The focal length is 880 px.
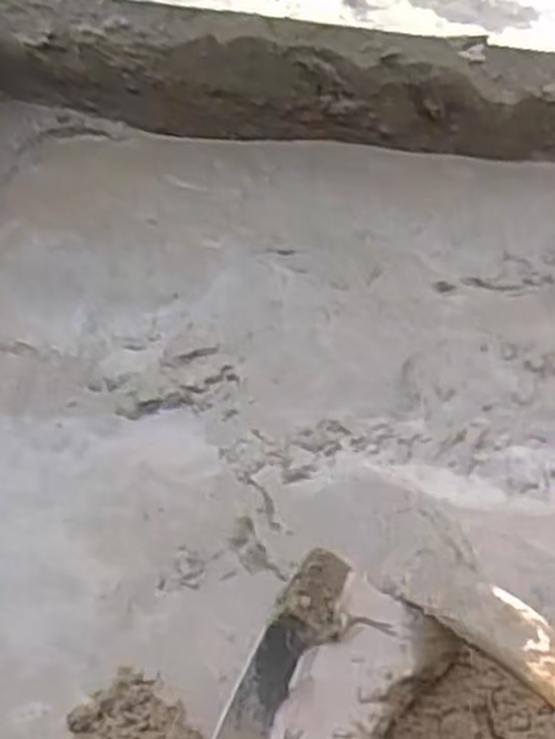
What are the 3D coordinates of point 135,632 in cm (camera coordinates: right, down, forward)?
(-12.6, 23.6, 78.5)

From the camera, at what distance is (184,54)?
1129 mm

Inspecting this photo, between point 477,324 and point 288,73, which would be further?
point 288,73

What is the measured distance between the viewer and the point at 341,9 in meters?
1.055

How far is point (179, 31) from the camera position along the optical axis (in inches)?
43.32

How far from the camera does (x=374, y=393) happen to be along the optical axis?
0.911 metres

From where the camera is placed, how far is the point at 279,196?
110.6 cm

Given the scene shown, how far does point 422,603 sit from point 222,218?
1.938 feet

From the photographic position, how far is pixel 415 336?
947 mm

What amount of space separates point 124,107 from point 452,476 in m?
0.701

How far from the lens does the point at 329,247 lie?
1.038 meters

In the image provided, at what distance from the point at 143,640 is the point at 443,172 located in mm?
677

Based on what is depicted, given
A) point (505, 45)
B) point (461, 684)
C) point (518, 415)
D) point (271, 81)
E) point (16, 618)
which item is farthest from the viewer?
point (271, 81)

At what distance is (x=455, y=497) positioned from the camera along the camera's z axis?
833 millimetres

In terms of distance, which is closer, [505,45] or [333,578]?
[333,578]

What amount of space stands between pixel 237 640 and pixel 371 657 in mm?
166

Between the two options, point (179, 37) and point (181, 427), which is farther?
point (179, 37)

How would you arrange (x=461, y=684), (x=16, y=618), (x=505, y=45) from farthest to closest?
1. (x=505, y=45)
2. (x=16, y=618)
3. (x=461, y=684)

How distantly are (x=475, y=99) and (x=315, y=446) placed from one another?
18.97 inches

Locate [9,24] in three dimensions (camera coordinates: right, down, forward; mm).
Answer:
(-341, -441, 1173)

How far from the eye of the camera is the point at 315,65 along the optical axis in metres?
1.078

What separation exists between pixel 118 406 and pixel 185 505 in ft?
0.451

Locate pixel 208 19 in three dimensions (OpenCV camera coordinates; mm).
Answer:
(-81, -418, 1077)
